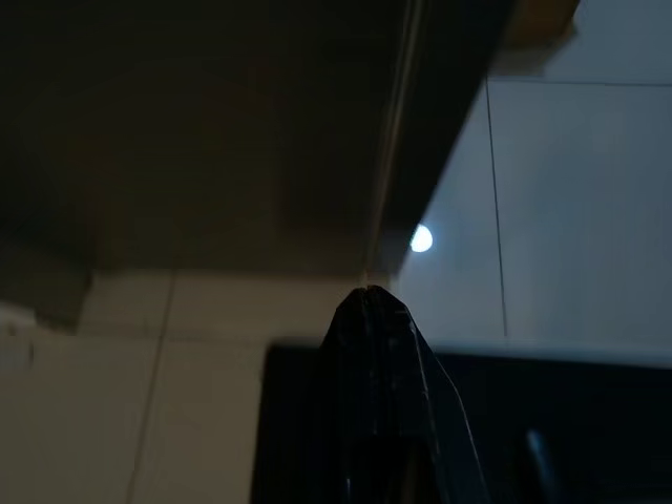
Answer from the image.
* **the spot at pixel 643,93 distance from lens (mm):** 857
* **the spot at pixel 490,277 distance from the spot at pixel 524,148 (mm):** 284
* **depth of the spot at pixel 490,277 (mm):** 750
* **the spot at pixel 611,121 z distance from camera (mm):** 842
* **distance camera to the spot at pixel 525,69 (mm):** 906
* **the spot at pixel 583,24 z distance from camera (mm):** 945
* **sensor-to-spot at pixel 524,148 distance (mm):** 834
